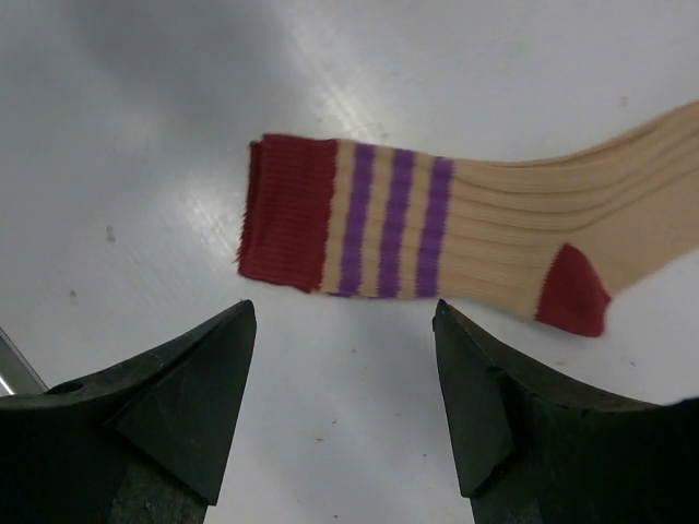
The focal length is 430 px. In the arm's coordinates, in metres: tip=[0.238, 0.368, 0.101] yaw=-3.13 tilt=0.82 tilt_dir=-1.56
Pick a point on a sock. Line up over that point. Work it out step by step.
Sock: at (540, 239)
Where the gripper would land: (350, 287)
Error right in the picture ≈ 0.101 m
Error up in the picture ≈ 0.026 m
Picture right, in the arm's axes = (cos(yaw), sin(yaw)) = (cos(-3.13), sin(-3.13)) = (-1.000, -0.012)
Picture up, in the arm's axes = (-sin(yaw), cos(yaw)) = (0.012, -1.000)
Move = error right × picture right + error up × picture up = 0.101 × (-1.000, -0.012) + 0.026 × (0.012, -1.000) = (-0.101, -0.027) m
Goal = tip + move = (0.238, 0.368) + (-0.101, -0.027) = (0.137, 0.341) m
Distance to move = √((-0.101)² + (-0.027)²) = 0.105 m
Lined up before the move (within 0.02 m)? 0.105 ≥ 0.02, so no
